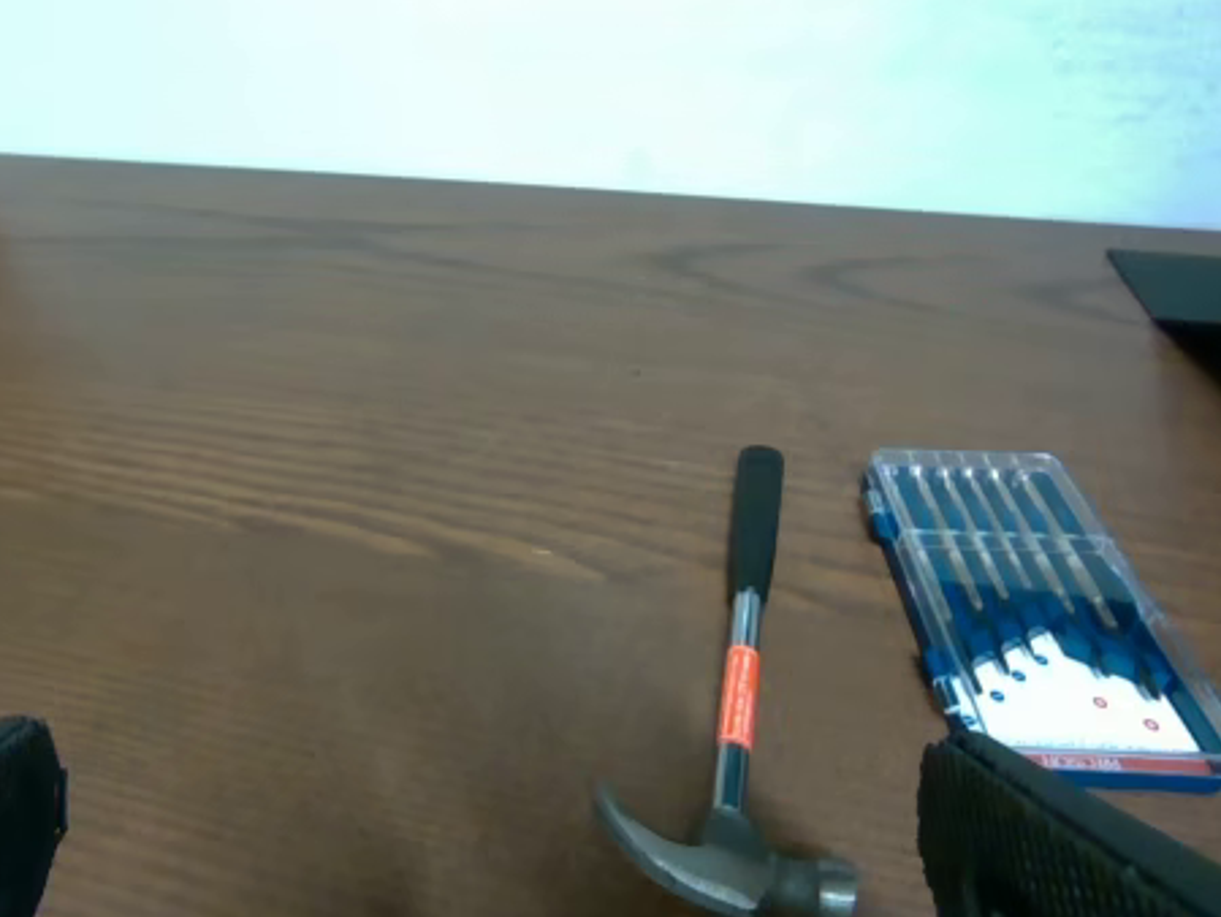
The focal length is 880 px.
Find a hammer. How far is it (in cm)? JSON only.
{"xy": [725, 872], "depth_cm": 21.1}
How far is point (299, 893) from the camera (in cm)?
22.1
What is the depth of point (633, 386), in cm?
40.1
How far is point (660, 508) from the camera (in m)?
0.34
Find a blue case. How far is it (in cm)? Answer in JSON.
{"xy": [1059, 663], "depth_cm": 26.5}
